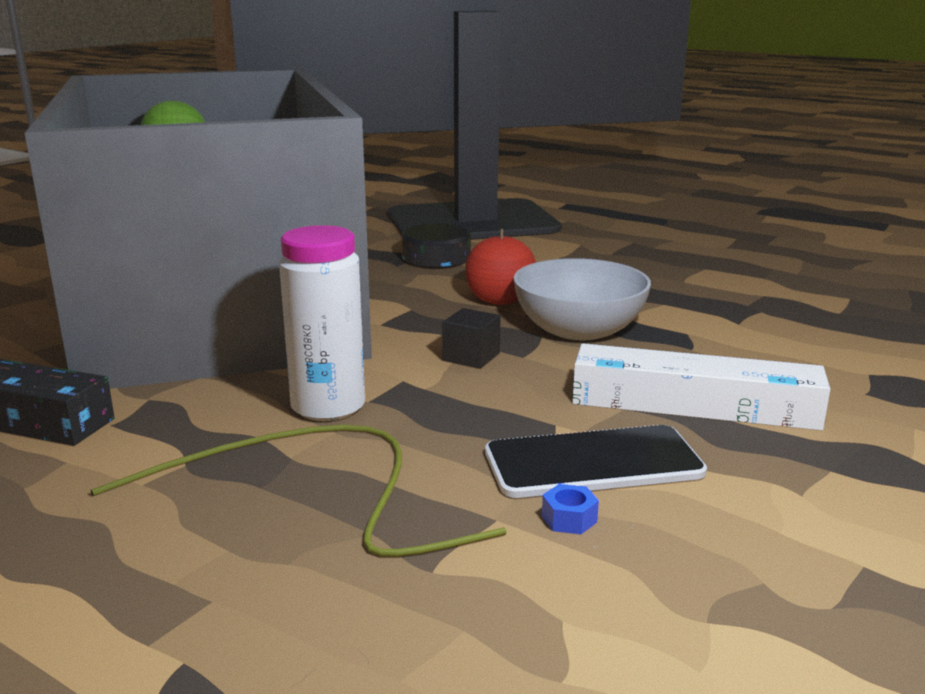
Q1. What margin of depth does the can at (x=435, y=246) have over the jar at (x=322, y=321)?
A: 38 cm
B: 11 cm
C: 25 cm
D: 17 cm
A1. A

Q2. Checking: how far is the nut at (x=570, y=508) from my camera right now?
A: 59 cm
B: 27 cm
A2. A

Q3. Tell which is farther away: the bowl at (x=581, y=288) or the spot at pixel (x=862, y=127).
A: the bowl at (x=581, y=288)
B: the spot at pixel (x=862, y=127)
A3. B

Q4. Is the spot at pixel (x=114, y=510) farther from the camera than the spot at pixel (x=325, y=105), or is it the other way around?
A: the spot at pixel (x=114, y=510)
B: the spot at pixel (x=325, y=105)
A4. B

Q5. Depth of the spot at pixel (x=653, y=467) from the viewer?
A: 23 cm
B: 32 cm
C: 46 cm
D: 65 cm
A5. D

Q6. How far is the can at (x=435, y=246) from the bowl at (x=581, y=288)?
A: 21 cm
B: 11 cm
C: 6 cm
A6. A

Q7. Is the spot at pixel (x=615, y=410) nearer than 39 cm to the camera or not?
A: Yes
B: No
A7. B

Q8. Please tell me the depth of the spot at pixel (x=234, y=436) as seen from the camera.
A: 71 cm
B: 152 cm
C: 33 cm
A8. A

